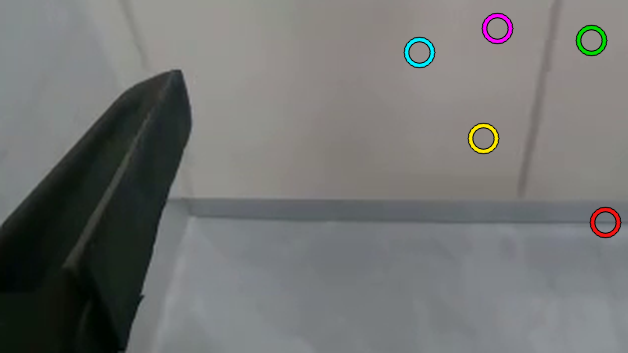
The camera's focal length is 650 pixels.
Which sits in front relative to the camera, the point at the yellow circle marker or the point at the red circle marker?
point at the yellow circle marker
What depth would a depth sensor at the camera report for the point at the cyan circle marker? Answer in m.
0.630
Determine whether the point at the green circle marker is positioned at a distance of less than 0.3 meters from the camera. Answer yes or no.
No
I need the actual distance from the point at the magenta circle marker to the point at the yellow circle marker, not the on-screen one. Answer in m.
0.148
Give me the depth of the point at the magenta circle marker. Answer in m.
0.601
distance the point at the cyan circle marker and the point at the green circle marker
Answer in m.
0.169
